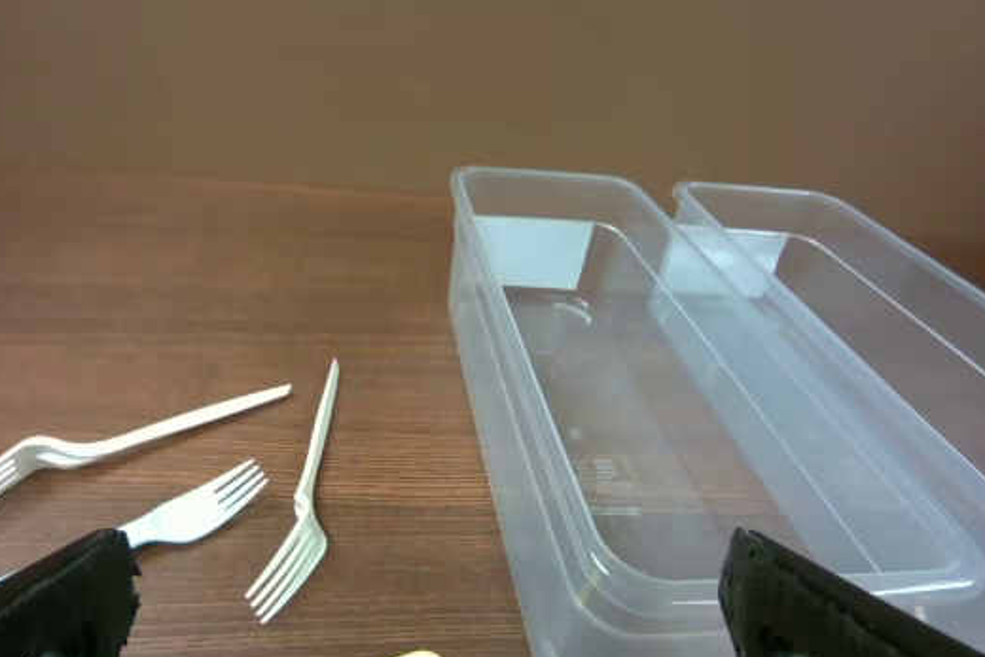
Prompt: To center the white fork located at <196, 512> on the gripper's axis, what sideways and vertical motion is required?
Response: left by 4.3 in, down by 4.9 in

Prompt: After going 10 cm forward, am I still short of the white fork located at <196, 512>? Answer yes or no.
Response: yes

